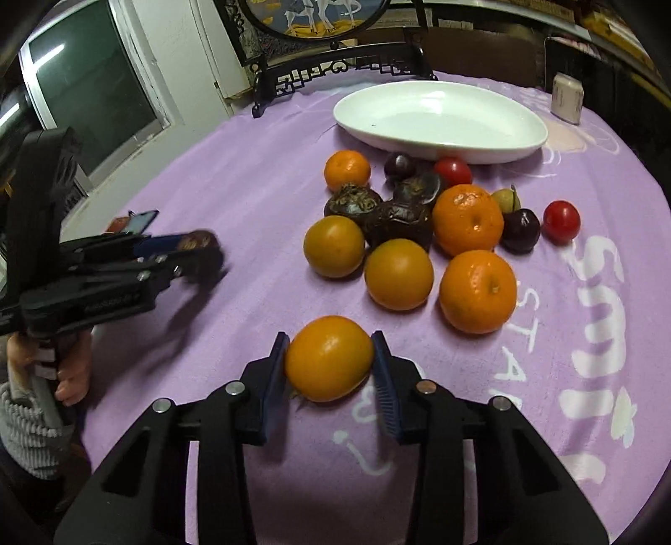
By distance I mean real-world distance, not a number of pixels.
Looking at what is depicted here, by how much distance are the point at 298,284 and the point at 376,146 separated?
14.5cm

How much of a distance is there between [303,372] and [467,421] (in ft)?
0.215

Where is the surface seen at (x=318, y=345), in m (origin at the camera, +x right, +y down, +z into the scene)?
(-0.005, 0.029, 0.102)

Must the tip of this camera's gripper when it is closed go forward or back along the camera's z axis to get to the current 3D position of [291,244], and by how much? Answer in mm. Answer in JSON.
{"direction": "forward", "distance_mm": 56}

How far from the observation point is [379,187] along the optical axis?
20.5 centimetres

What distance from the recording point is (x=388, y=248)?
12.5cm

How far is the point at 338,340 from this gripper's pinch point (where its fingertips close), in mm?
28

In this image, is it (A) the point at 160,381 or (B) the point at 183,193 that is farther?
(B) the point at 183,193

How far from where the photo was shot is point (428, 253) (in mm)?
145

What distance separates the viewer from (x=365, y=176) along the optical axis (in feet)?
0.632

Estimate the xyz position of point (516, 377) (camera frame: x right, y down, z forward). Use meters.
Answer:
(0.092, 0.052, 0.097)

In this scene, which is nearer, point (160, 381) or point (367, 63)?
point (160, 381)

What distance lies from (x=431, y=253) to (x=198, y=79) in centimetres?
149.5

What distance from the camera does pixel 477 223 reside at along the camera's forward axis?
4.84 inches

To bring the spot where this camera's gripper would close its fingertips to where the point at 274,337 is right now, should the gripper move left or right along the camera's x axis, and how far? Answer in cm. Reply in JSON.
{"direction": "left", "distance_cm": 3.4}

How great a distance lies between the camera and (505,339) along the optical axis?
111mm

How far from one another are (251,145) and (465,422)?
0.388 metres

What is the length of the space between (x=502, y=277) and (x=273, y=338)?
0.124 m

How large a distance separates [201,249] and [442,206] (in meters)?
0.154

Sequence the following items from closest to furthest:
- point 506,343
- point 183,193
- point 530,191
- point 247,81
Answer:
point 506,343, point 530,191, point 183,193, point 247,81

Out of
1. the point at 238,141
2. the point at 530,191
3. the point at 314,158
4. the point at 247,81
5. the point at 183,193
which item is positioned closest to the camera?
the point at 530,191

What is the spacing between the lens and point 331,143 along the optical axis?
27.0cm

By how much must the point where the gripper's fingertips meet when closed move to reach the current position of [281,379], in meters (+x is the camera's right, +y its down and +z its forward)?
(-0.022, 0.007, -0.030)

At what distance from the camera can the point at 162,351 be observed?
0.150 meters

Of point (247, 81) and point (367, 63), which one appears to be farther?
point (247, 81)

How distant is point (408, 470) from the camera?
0.284ft

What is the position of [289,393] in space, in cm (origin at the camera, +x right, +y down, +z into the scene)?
(-2.2, 6.1, 12.1)
